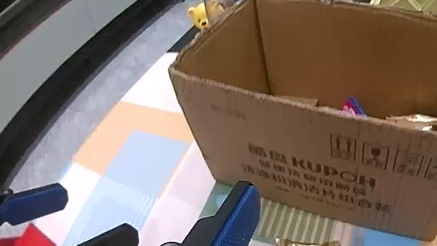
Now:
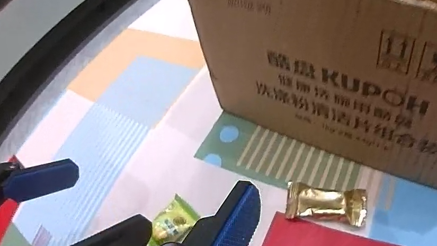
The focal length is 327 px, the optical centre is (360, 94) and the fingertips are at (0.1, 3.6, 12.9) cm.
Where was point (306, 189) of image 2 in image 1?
[290, 244]
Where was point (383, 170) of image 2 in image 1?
[352, 223]
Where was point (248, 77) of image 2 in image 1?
[235, 160]
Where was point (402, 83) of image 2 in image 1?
[352, 167]
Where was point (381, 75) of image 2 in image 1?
[336, 162]
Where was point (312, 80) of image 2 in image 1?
[285, 164]
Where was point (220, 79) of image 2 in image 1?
[211, 159]
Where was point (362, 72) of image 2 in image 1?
[322, 160]
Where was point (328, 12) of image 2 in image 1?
[289, 121]
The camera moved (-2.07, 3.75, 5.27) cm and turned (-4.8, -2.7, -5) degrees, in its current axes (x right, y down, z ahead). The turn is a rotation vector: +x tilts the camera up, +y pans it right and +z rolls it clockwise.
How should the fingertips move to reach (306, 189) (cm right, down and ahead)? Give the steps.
Same point in image 1: (290, 244)
Lens distortion: too large to triangulate
Estimated depth ≈ 22.4 cm
Right of the camera ≈ -3.9 cm
Down from the camera ≈ 6.8 cm
From the fingertips = (right, down, depth) − fingertips = (-3.9, 6.8, 22.4) − (0.1, 3.6, 12.9) = (-4.0, 3.2, 9.5) cm
Is that point where the fingertips would close? no
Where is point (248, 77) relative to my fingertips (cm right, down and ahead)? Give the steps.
Same point in image 1: (235, 160)
Lens distortion: too large to triangulate
Estimated depth ≈ 22.5 cm
Right of the camera ≈ -8.1 cm
Down from the camera ≈ -1.2 cm
From the fingertips = (right, down, depth) − fingertips = (-8.1, -1.2, 22.5) − (0.1, 3.6, 12.9) = (-8.2, -4.8, 9.6) cm
Is that point where the fingertips would close? no
